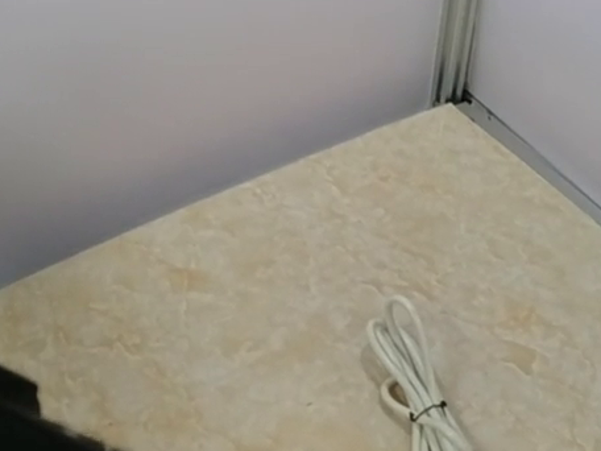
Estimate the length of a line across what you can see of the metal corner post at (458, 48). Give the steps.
Actual size ≈ 4.2 cm
Edge pixels: (438, 45), (471, 50)
Size in the image = √((471 − 438)² + (50 − 45)²) = 33 px
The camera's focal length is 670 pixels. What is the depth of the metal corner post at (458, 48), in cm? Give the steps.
Distance from the camera = focal length × actual size ÷ size in the image = 670 × 4.2 ÷ 33 = 85.3 cm
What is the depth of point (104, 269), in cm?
63.7
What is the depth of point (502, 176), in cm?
73.7
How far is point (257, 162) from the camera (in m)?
0.77
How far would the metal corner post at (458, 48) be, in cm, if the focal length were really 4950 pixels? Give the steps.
Distance from the camera = focal length × actual size ÷ size in the image = 4950 × 4.2 ÷ 33 = 630.0 cm
